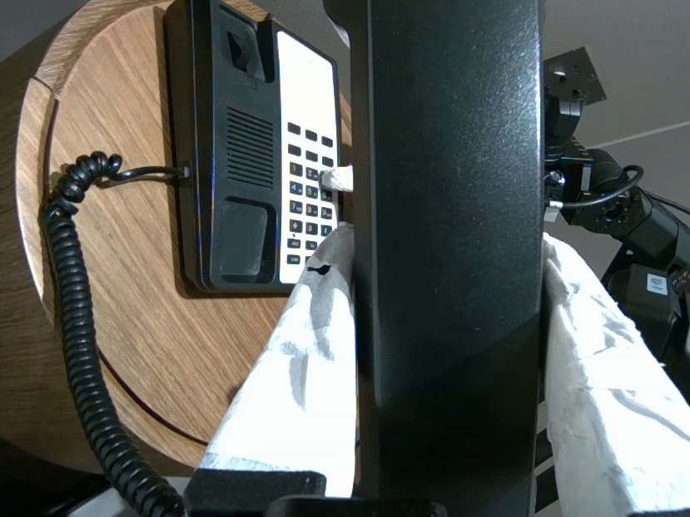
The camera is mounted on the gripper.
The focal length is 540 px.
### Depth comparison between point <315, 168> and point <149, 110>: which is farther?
Point <315, 168>

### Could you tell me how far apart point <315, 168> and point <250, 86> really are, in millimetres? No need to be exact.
84 mm

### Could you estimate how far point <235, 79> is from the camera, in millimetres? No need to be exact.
393 mm

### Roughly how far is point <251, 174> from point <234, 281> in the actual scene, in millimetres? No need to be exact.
78 mm

